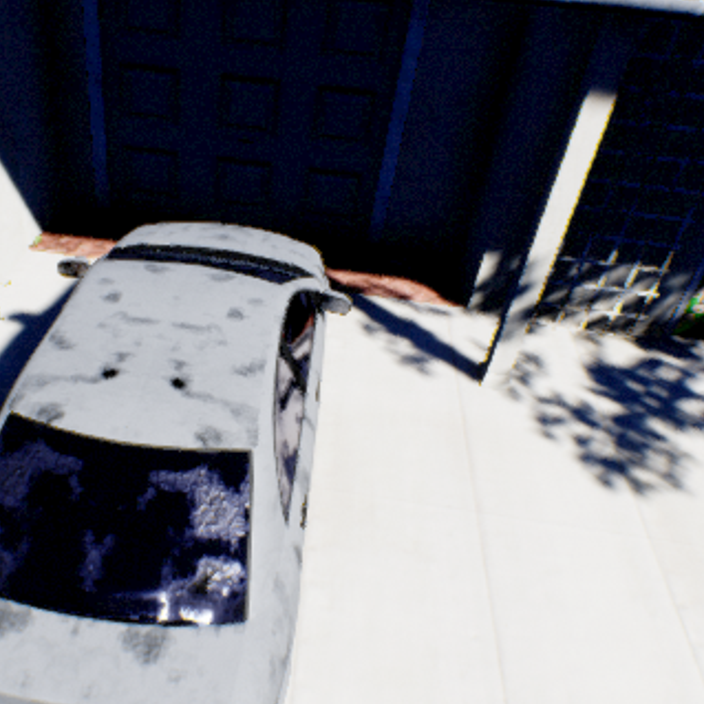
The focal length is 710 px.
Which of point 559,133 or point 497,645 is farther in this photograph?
point 559,133

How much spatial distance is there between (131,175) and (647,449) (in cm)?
613

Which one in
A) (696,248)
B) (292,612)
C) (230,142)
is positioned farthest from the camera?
(230,142)

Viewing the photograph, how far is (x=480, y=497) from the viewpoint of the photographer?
5.61 m

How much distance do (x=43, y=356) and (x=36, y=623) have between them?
1432mm

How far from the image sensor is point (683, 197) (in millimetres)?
6948

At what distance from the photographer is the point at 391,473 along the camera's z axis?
5.65m

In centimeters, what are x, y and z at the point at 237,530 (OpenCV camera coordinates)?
(-56, 85, 330)

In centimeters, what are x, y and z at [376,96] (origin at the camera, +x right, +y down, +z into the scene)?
(20, -273, 764)

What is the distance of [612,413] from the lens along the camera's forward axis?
6707mm

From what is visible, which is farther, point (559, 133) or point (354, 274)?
point (354, 274)

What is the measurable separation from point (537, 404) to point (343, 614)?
2918 millimetres

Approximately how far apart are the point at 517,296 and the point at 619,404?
1.55m

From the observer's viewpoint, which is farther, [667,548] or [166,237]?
[166,237]

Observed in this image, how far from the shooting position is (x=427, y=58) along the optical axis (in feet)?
24.2

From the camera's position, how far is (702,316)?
779 centimetres

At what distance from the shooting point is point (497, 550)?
17.2 ft

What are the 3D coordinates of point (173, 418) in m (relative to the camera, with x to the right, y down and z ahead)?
(-0.92, 0.34, 3.49)

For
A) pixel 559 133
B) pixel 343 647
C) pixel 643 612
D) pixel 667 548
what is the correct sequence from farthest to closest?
pixel 559 133
pixel 667 548
pixel 643 612
pixel 343 647

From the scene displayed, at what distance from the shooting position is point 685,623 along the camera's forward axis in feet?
16.5

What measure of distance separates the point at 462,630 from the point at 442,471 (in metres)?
1.38

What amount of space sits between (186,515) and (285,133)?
562 centimetres

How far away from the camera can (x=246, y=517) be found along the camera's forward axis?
3.34 m
